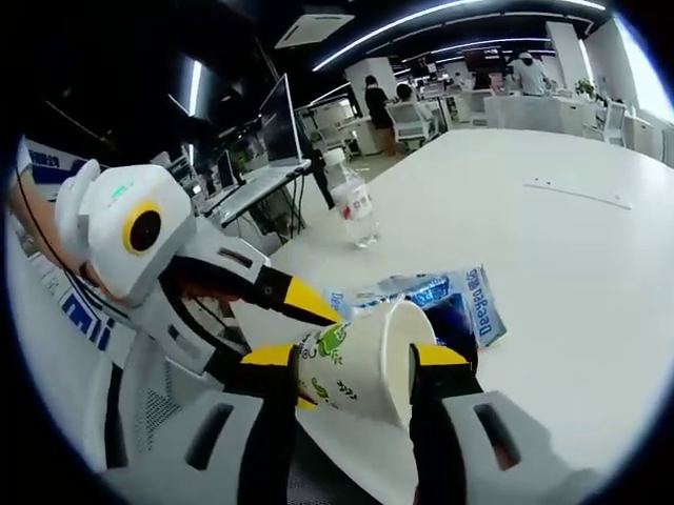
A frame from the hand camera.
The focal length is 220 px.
### Would the paper cup need a longer hook than the bottle near column 348, row 186 to pull it in to the camera?
1. yes
2. no
2.

### Viewed upside down, would the paper cup look lower in the photo than the bottle near column 348, row 186?
1. no
2. yes
1.

### If the photo were rotated 90 degrees clockwise, which would be further right: the paper cup or the bottle near column 348, row 186?
1. the paper cup
2. the bottle
2.

